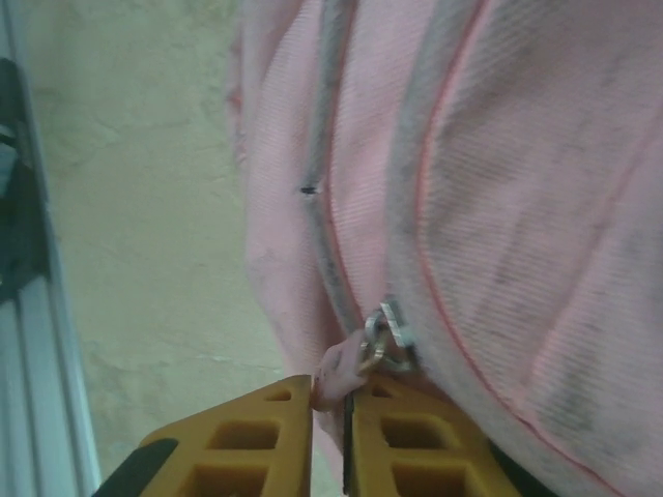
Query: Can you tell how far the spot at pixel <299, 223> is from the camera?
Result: 9 cm
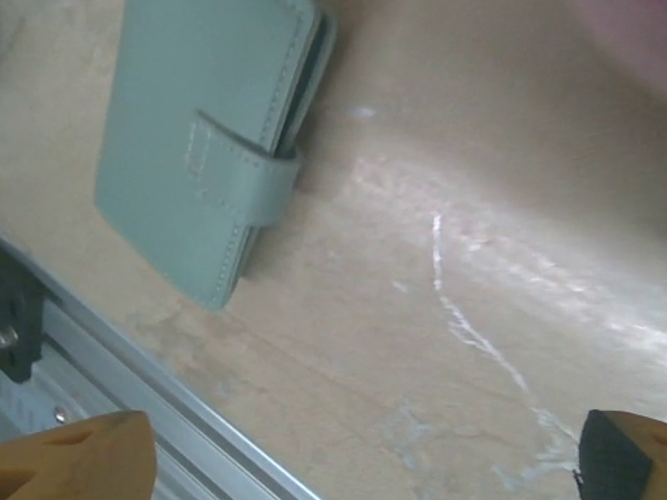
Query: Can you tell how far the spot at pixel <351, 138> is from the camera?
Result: 16 cm
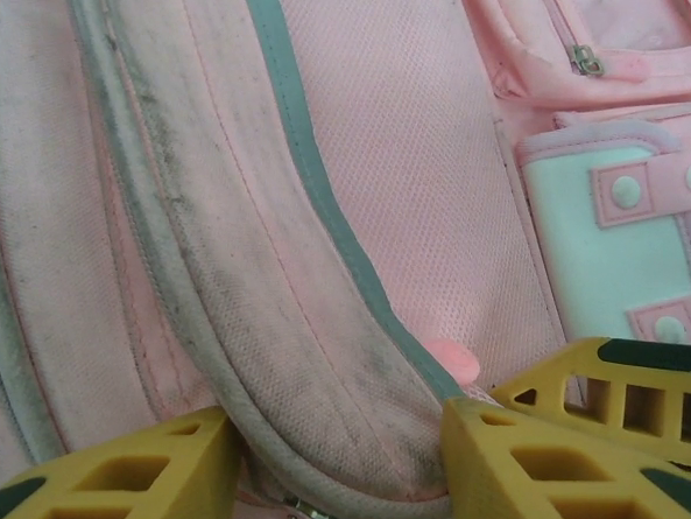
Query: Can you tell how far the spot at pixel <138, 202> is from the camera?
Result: 8 cm
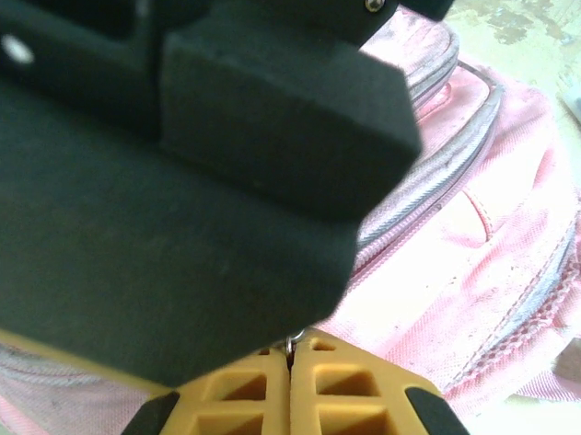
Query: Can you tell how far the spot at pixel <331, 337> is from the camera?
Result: 9 cm
